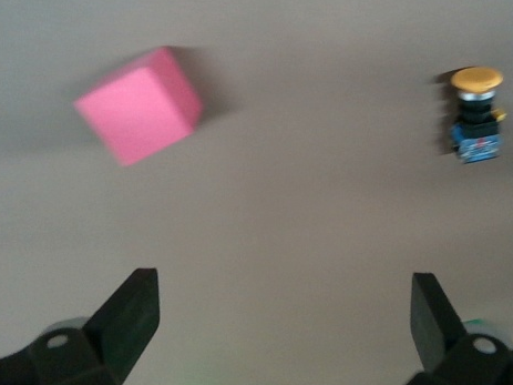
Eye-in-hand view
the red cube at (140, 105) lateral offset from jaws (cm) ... 11 to the left
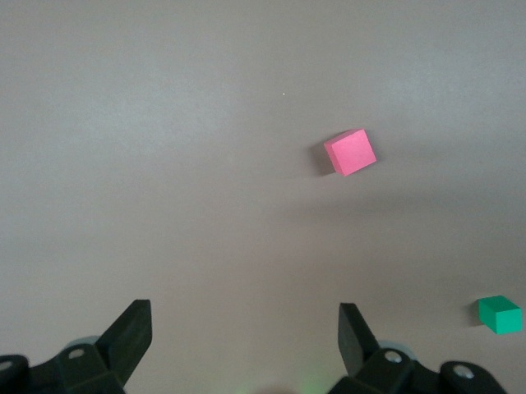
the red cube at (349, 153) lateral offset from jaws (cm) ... 15 to the right
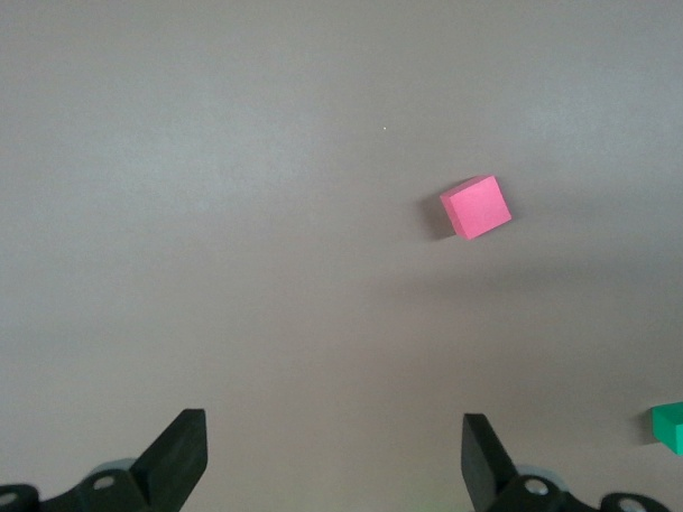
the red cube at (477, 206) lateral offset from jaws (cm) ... 15 to the right
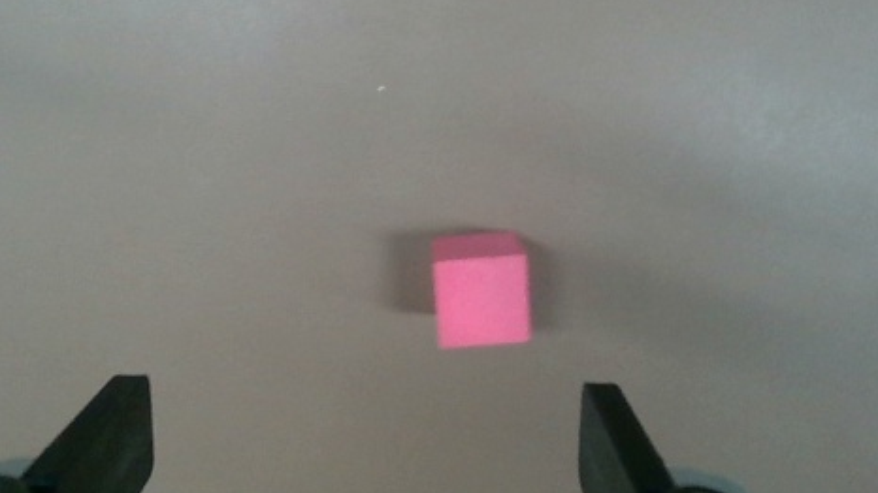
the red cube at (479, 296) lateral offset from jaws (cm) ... 5 to the right
